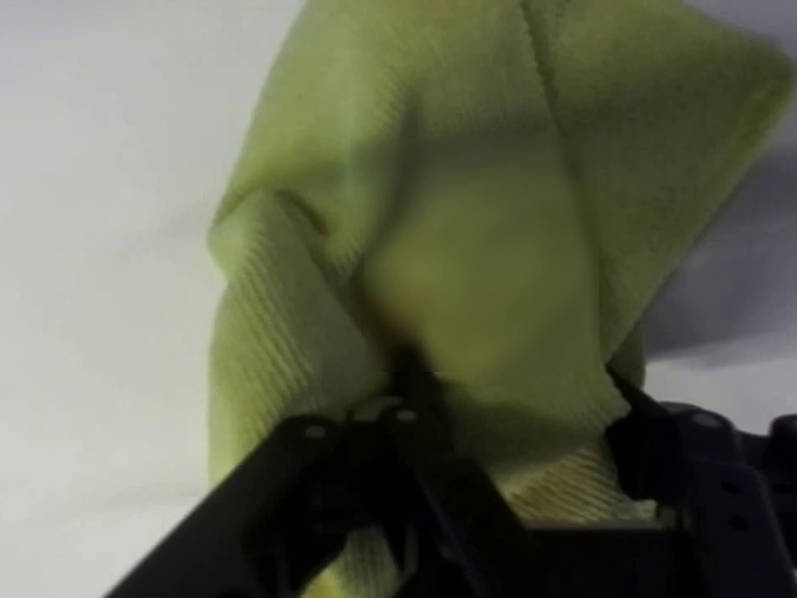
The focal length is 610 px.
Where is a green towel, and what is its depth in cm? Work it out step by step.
Pixel: (500, 148)
Edges: (219, 211), (671, 269)
Apparent span = sqrt((671 - 219)**2 + (269 - 211)**2) = 456 px
Physical span ~ 11.5 cm
Distance from the camera = focal length * physical span / apparent span = 610 * 11.5 / 456 = 15.4 cm
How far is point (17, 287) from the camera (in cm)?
19.2
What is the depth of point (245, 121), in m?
0.160
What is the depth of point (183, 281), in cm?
18.0
